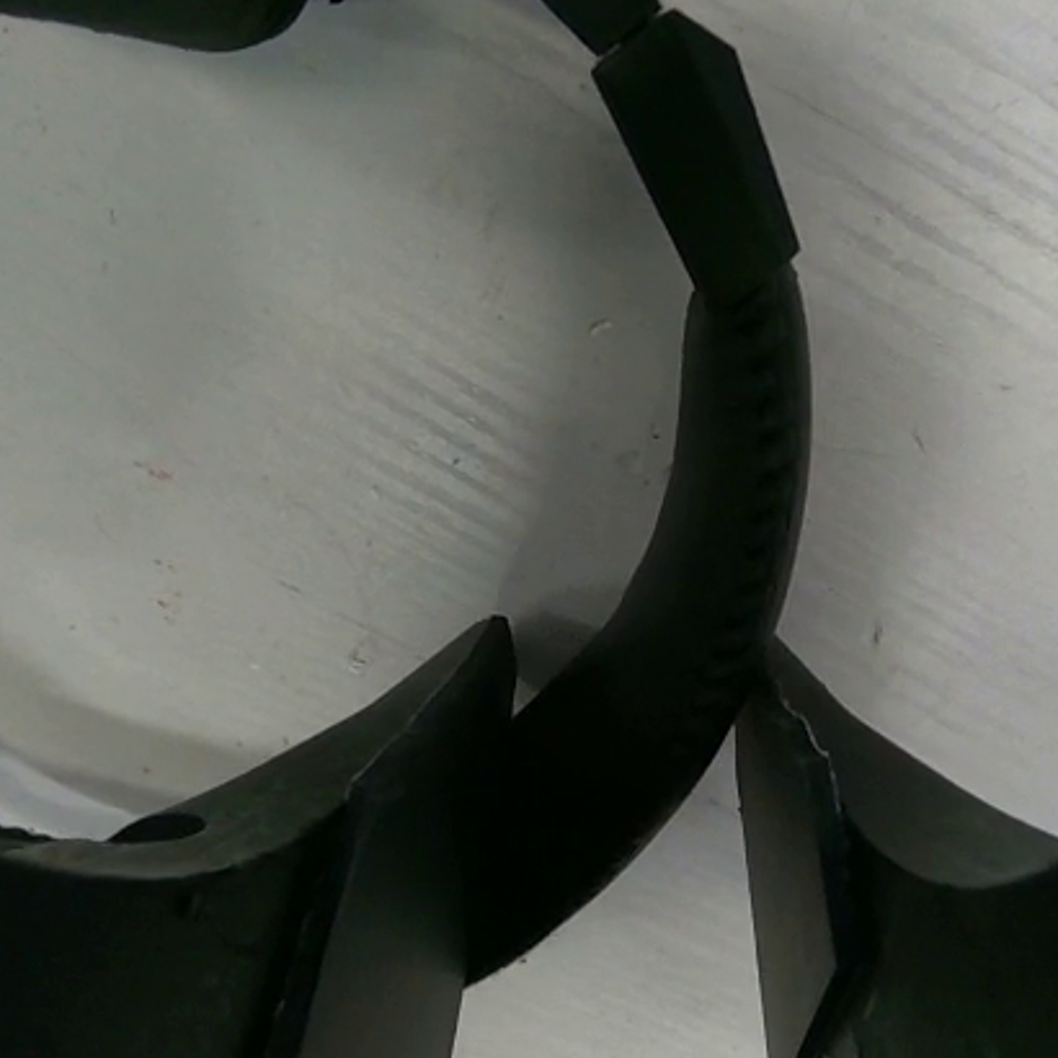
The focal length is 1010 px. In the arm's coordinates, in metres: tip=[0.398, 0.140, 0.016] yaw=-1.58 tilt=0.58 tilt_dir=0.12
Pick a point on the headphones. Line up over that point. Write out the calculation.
Headphones: pixel (597, 762)
Spot straight below the gripper: (621, 646)
Error right in the image ≈ -0.001 m
Error up in the image ≈ -0.006 m
Image right, in the arm's axes = (cos(yaw), sin(yaw)) = (cos(-1.58), sin(-1.58)) = (-0.009, -1.000)
Image up, in the arm's axes = (-sin(yaw), cos(yaw)) = (1.000, -0.009)
Move = error right × image right + error up × image up = -0.001 × (-0.009, -1.000) + (-0.006) × (1.000, -0.009) = (-0.006, 0.001) m
Target = tip + move = (0.398, 0.140) + (-0.006, 0.001) = (0.392, 0.141) m
Length of the move = √((-0.006)² + 0.001²) = 0.006 m
Lined up before the move (within 0.02 m)? 0.006 < 0.02, so yes
